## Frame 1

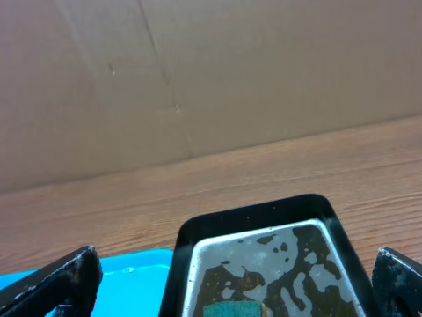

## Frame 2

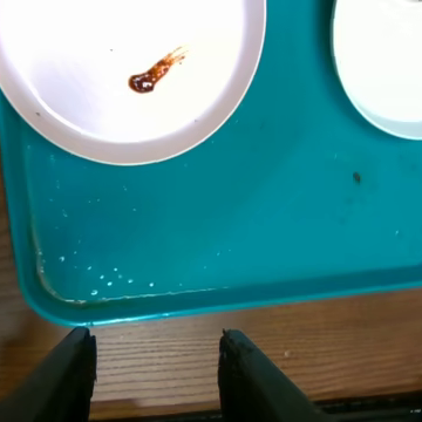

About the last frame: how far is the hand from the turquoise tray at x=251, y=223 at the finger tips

25 cm

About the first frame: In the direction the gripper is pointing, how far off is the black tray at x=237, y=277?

16 cm

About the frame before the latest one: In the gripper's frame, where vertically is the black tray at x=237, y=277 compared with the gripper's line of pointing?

down: 18 cm

